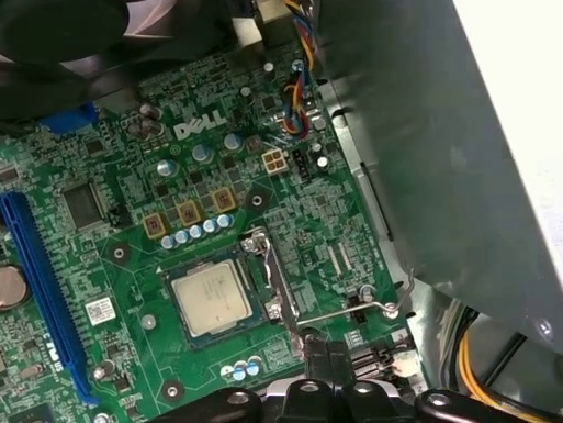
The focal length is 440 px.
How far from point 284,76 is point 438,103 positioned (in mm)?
133

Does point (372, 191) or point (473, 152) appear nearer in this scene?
point (473, 152)

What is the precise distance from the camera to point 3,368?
0.224 meters

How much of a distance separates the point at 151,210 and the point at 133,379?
0.087 m

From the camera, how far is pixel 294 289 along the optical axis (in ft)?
0.725

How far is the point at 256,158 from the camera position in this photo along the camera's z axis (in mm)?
222

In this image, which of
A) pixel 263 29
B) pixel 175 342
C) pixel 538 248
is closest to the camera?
pixel 538 248

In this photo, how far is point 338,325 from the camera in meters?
0.220

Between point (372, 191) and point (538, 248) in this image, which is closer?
point (538, 248)

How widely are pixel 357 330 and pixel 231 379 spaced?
2.73 inches

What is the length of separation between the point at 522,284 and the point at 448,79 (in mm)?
48

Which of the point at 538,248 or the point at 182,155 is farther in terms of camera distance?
the point at 182,155

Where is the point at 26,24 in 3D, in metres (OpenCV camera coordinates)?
(-0.068, -0.050, 0.120)

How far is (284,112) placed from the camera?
0.727ft

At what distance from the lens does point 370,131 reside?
18.7 cm

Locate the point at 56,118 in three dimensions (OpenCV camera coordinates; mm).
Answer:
(-106, -44, 211)

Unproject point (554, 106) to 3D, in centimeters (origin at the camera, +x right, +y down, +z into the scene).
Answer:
(5.1, -2.0, 7.7)

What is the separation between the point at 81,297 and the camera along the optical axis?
226mm

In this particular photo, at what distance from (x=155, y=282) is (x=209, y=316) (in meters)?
0.033

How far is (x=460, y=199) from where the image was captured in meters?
0.112

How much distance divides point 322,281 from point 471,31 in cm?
15.8

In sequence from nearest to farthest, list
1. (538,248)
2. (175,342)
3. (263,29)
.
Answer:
(538,248) → (263,29) → (175,342)

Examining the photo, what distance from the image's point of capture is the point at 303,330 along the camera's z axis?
220mm
